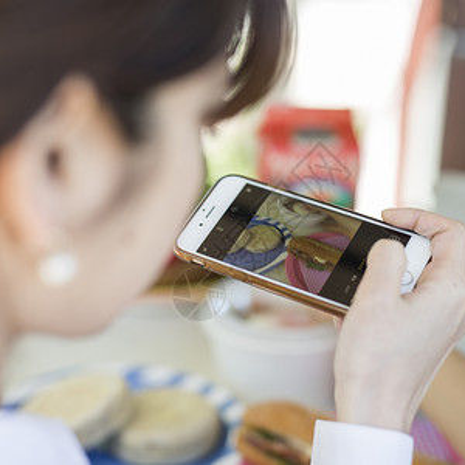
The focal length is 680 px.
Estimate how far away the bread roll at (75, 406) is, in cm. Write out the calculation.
Opposite edges: (20, 408), (133, 408)
Actual size ≈ 10.3 cm
Apparent size = 133 - 20 = 113 px
Distance from the camera = focal length · actual size / apparent size = 680 · 10.3 / 113 = 62.0 cm
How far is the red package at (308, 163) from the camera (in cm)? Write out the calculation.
Opposite edges: (345, 109), (345, 207)
Actual size ≈ 13.2 cm
Apparent size = 207 - 109 = 98 px
Distance from the camera = focal length · actual size / apparent size = 680 · 13.2 / 98 = 91.6 cm
